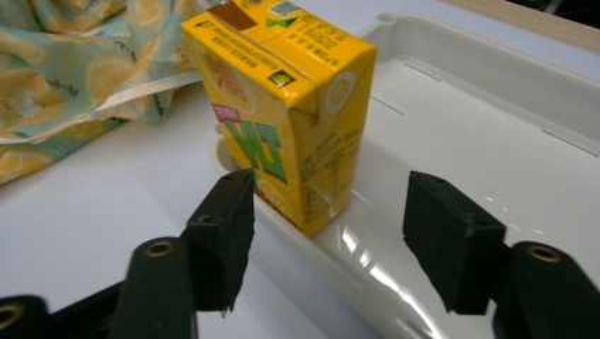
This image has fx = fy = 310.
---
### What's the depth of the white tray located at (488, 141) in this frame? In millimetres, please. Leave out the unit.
217

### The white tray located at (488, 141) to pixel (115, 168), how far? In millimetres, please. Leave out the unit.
263

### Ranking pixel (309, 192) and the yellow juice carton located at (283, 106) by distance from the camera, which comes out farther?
pixel (309, 192)

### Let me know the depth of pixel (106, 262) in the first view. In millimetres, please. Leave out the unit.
174

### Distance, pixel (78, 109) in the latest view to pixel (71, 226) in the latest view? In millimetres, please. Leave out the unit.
86

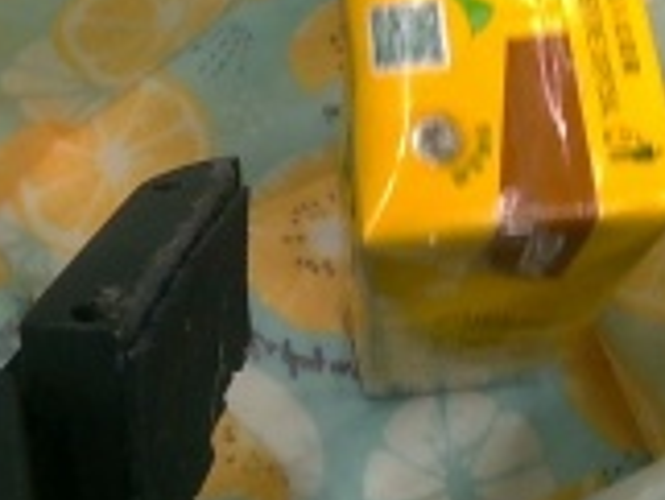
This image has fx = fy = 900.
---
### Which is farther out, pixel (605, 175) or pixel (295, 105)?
pixel (295, 105)

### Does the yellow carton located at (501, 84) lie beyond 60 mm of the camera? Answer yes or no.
yes

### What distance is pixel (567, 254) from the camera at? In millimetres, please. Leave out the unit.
112

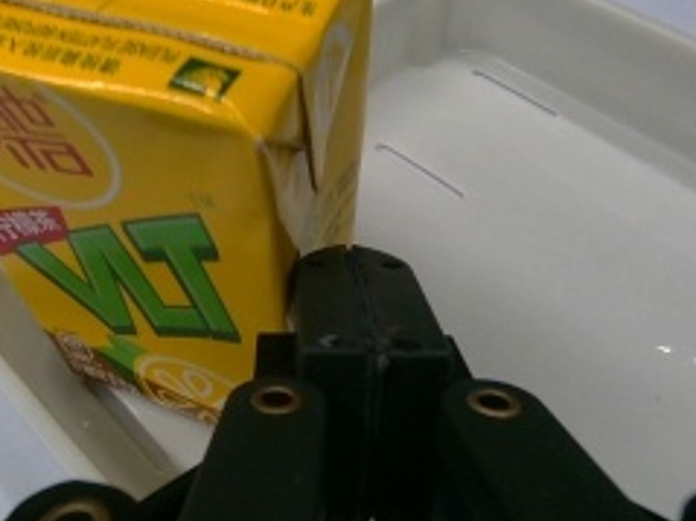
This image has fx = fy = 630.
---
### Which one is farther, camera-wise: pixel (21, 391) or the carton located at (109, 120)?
pixel (21, 391)

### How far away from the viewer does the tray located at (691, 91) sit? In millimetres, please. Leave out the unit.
215

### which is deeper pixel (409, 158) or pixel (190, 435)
pixel (409, 158)

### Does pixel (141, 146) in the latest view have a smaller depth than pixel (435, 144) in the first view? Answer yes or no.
yes

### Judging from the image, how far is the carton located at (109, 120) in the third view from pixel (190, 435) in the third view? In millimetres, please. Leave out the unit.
103

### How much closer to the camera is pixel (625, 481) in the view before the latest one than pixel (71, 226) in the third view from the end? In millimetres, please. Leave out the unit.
61

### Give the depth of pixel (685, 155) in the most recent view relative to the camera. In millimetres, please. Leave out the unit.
225

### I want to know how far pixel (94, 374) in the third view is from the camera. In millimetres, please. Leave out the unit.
153

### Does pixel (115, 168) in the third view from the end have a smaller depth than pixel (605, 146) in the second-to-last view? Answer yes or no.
no

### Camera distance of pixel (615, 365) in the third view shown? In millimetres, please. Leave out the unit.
179

